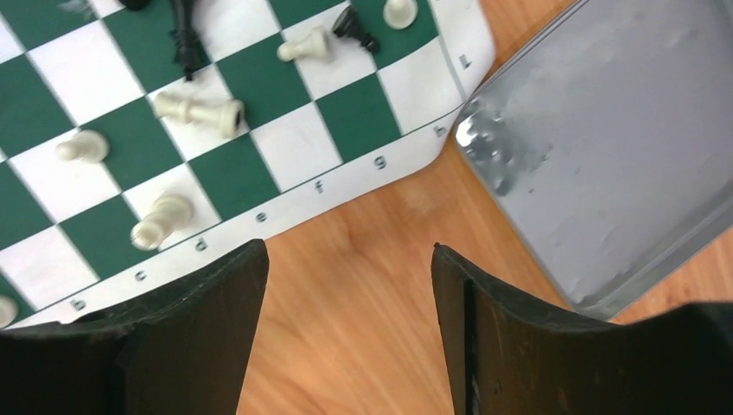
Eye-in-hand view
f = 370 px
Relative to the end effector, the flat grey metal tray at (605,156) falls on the right.
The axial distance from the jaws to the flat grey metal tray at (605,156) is 3 inches.
